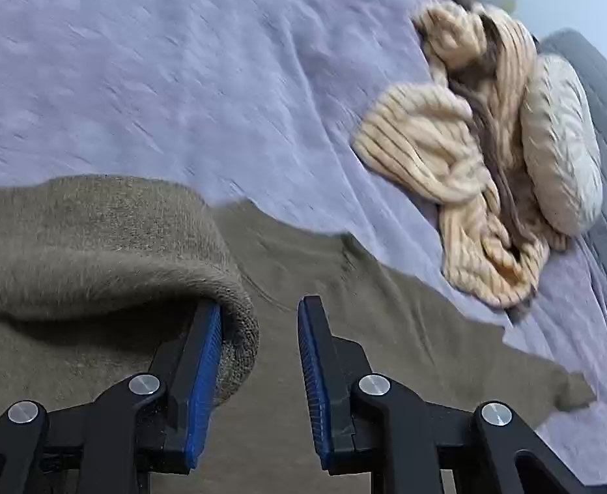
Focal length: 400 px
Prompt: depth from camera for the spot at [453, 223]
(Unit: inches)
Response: 22.1 in

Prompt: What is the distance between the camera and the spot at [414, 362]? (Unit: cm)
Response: 38.6 cm

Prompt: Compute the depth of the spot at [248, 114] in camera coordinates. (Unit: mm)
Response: 414 mm

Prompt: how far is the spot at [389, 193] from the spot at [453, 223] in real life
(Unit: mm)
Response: 117 mm

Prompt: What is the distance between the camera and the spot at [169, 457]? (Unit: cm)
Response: 6.5 cm

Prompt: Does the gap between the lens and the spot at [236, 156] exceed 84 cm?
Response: no

